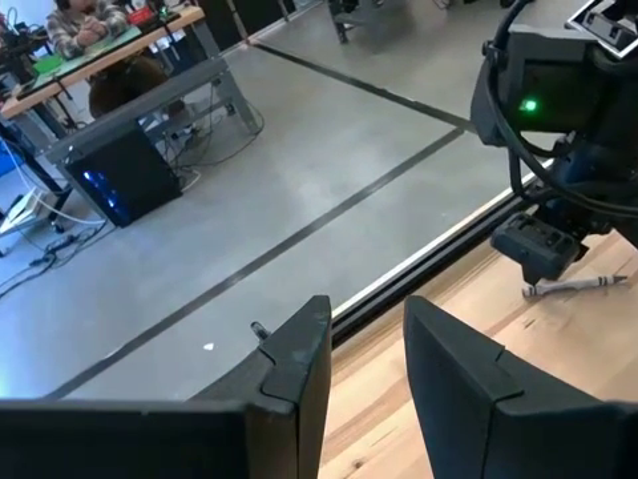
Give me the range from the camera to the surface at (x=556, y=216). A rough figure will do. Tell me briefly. Depth: 0.3 m.
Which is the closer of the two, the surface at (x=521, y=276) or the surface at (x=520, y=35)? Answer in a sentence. The surface at (x=520, y=35) is in front.
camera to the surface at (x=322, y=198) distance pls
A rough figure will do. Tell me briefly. 2.3 m, roughly.
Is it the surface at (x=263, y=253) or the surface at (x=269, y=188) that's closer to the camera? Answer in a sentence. It looks like the surface at (x=263, y=253) is nearer.
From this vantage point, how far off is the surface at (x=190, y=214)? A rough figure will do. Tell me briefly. 2.7 m or so.
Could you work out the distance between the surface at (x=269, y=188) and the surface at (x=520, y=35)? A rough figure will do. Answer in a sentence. My estimate is 2.3 m.
